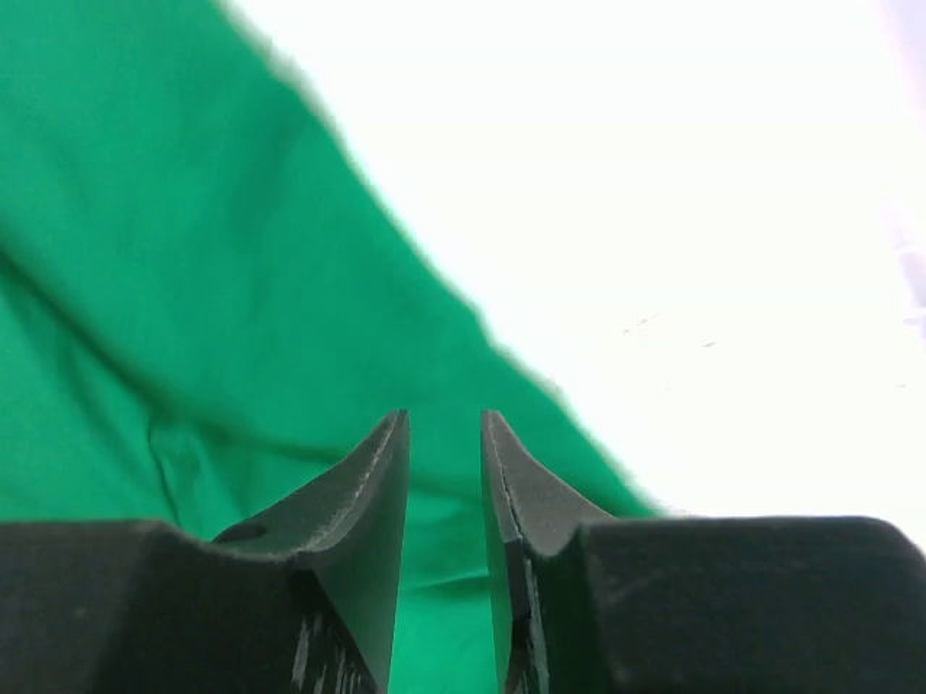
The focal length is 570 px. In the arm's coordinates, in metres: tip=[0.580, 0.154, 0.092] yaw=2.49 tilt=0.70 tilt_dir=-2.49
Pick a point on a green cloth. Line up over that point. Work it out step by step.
Green cloth: pixel (220, 311)
Where the gripper would land: (413, 370)
Error right in the picture ≈ -0.065 m
Error up in the picture ≈ 0.024 m
Picture right, in the arm's axes = (cos(yaw), sin(yaw)) = (cos(2.49), sin(2.49)) = (-0.795, 0.606)
Picture up, in the arm's axes = (-sin(yaw), cos(yaw)) = (-0.606, -0.795)
Move = error right · picture right + error up · picture up = -0.065 · (-0.795, 0.606) + 0.024 · (-0.606, -0.795) = (0.037, -0.058) m
Goal = tip + move = (0.580, 0.154) + (0.037, -0.058) = (0.617, 0.096) m
Distance to move = √(0.037² + (-0.058)²) = 0.069 m
Already lined up (within 0.02 m)? 0.069 ≥ 0.02, so no
